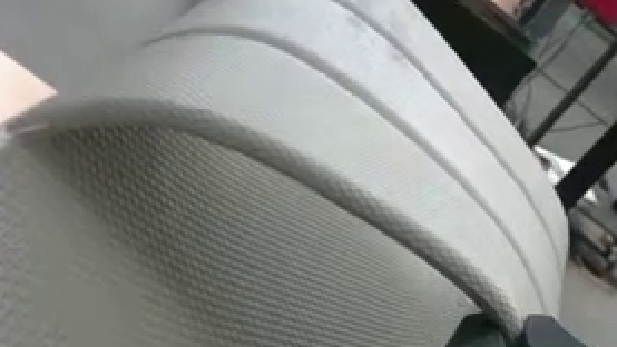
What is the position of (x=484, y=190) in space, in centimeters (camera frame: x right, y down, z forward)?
(3.1, 0.3, 12.5)

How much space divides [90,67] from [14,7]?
239mm

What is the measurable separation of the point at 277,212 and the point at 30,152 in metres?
0.047

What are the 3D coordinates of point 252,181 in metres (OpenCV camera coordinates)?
(-0.010, 0.002, 0.149)

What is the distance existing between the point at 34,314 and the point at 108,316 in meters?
0.012

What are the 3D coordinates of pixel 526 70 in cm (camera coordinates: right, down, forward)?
(76.4, -36.7, 248.2)

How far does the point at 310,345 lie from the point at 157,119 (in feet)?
0.193

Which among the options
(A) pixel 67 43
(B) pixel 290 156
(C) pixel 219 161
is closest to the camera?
(B) pixel 290 156

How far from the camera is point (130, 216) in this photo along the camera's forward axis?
131mm

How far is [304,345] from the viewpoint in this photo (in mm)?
142

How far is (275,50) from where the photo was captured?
11.9 centimetres

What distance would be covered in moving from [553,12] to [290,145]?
289.3cm

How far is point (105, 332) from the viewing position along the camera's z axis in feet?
0.399

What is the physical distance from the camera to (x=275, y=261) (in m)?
0.145

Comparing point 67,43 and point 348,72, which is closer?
point 348,72

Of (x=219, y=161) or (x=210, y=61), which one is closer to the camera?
(x=210, y=61)

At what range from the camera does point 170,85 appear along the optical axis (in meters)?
0.108

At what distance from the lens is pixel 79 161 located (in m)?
0.126

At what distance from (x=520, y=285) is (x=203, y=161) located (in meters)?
0.064

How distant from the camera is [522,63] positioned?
8.114 ft

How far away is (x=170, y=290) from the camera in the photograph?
0.434 ft

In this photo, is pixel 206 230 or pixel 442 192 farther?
pixel 206 230

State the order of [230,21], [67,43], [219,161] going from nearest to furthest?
1. [230,21]
2. [219,161]
3. [67,43]
